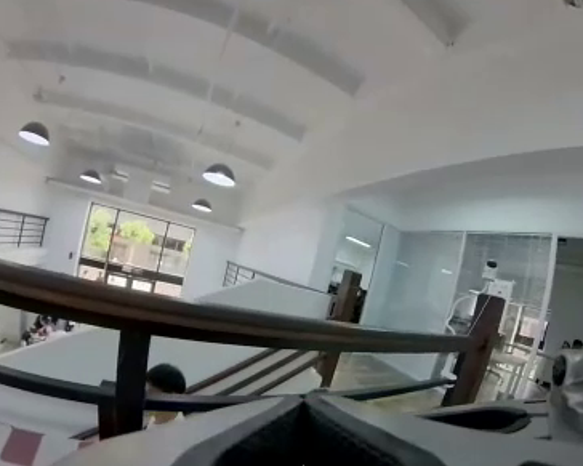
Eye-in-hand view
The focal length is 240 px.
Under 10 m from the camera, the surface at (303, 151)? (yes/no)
yes

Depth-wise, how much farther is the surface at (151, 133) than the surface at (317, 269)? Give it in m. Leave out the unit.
1.66

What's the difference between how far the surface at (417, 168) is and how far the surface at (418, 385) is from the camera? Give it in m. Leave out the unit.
1.08

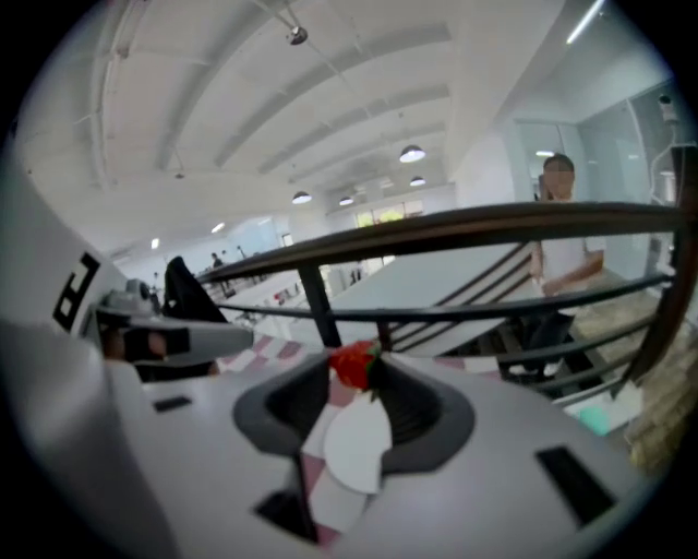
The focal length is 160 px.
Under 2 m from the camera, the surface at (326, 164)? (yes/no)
no

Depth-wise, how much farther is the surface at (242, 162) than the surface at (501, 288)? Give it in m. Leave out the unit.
2.18

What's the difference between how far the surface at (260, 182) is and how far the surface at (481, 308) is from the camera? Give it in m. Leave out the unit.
4.29

